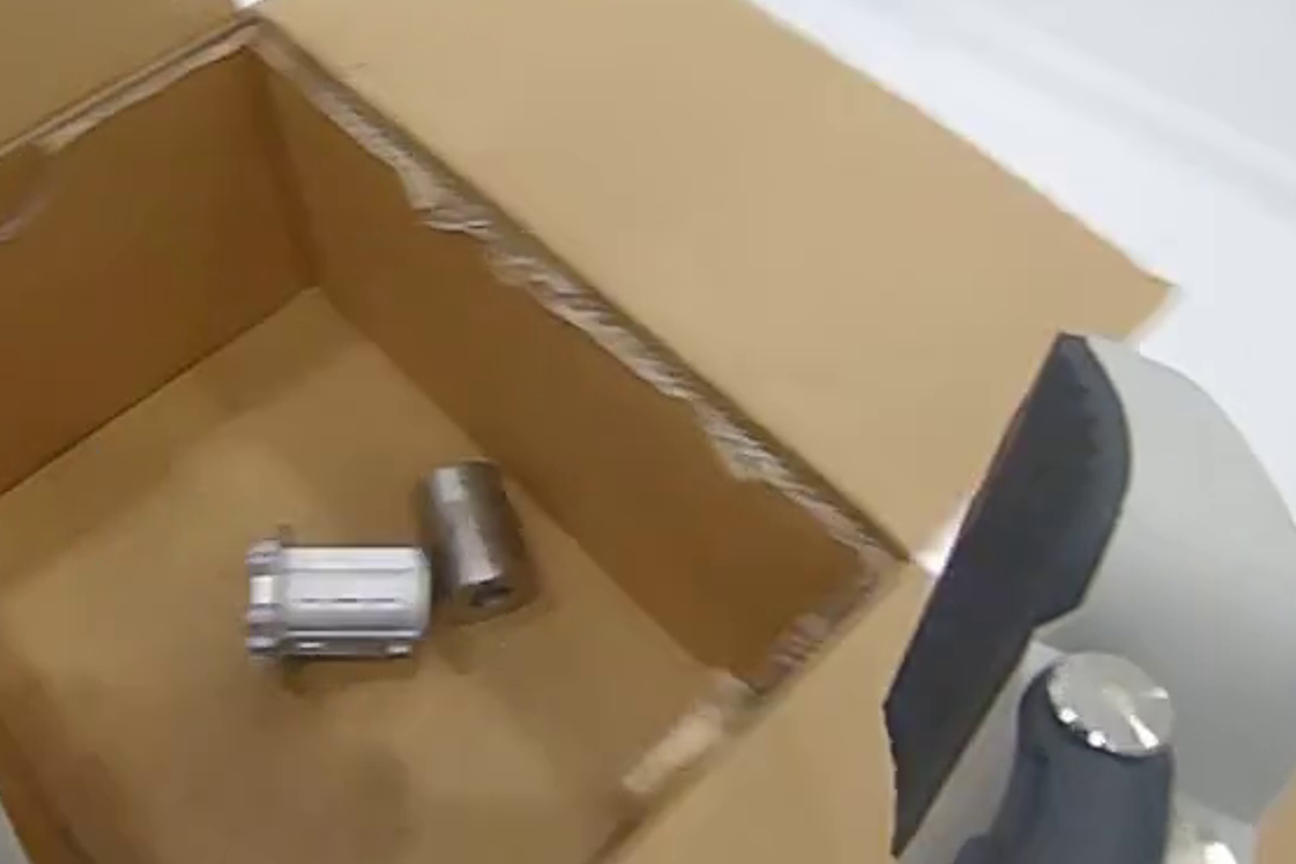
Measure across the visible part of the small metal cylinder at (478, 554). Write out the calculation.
True span: about 5.6 cm
Opposite edges: (455, 465), (493, 611)
Apparent span = sqrt((493 - 455)^2 + (611 - 465)^2) = 151 px
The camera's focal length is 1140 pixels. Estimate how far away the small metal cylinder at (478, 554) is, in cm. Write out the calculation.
Distance = focal length * true span / apparent span = 1140 * 5.6 / 151 = 42.3 cm
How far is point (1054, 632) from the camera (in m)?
0.08
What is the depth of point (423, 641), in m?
0.42
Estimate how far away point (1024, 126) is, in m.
1.43
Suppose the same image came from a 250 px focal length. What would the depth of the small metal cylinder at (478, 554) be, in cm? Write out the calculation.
Distance = focal length * true span / apparent span = 250 * 5.6 / 151 = 9.3 cm
